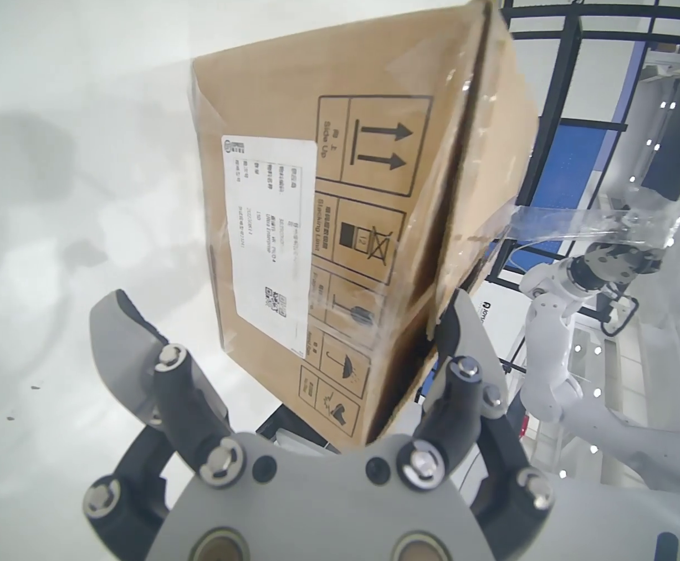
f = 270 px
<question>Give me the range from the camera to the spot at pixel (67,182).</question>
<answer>11.8 cm</answer>
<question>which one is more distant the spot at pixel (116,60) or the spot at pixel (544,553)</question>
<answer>the spot at pixel (544,553)</answer>
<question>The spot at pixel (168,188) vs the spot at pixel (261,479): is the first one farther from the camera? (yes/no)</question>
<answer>yes</answer>
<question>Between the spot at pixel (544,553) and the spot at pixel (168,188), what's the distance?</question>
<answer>61.2 cm</answer>
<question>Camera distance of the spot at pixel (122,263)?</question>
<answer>14.9 cm</answer>
